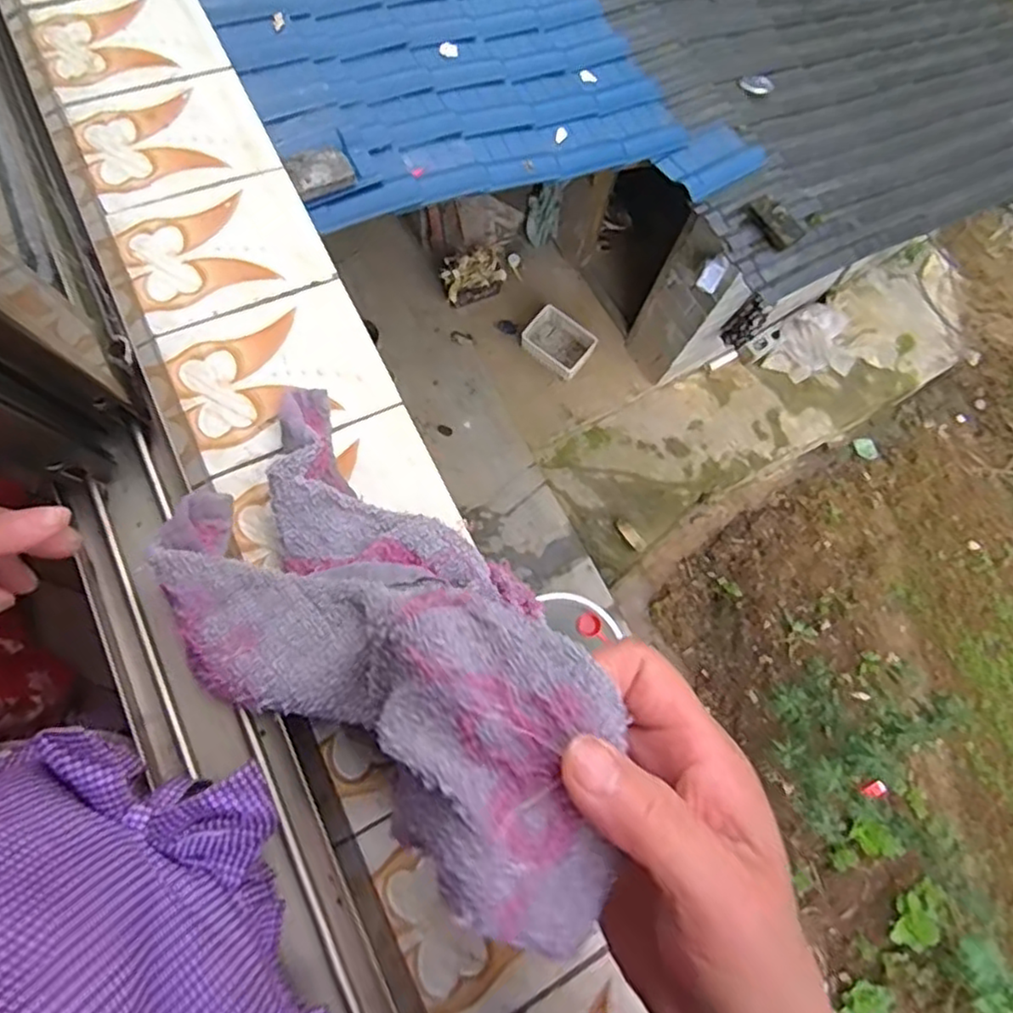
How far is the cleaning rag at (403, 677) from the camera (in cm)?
29.1
